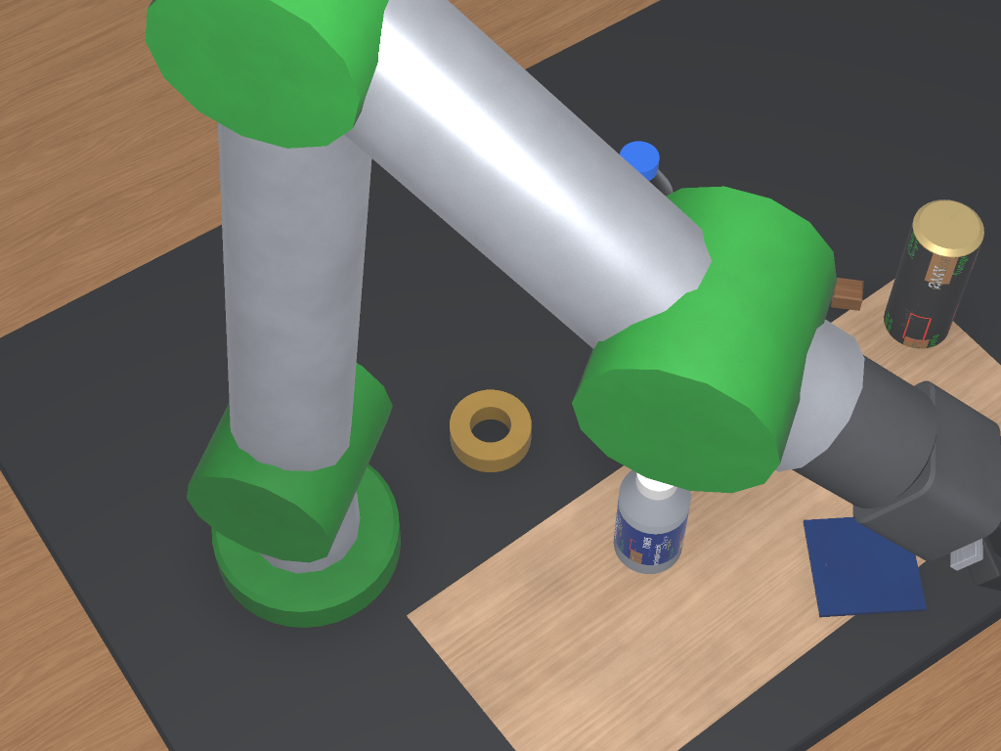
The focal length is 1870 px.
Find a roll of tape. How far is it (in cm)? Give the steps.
Pixel: (487, 451)
Edges: (450, 431), (531, 431)
Apparent span = 531 - 450 = 81 px
True span: about 6.2 cm
Distance = focal length * true span / apparent span = 1870 * 6.2 / 81 = 143.1 cm
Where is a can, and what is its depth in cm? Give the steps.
Pixel: (933, 273)
Edges: (899, 263), (965, 285)
Apparent span = sqrt((965 - 899)^2 + (285 - 263)^2) = 70 px
True span: about 5.2 cm
Distance = focal length * true span / apparent span = 1870 * 5.2 / 70 = 138.9 cm
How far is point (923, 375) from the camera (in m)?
1.484
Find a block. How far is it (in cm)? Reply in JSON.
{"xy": [848, 294], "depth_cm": 150.4}
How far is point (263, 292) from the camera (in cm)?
104.0
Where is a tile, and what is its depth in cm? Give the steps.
Pixel: (860, 570)
Edges: (811, 568), (915, 562)
Apparent span = sqrt((915 - 811)^2 + (568 - 562)^2) = 104 px
True span: about 7.8 cm
Distance = focal length * true span / apparent span = 1870 * 7.8 / 104 = 140.2 cm
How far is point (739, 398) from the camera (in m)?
0.870
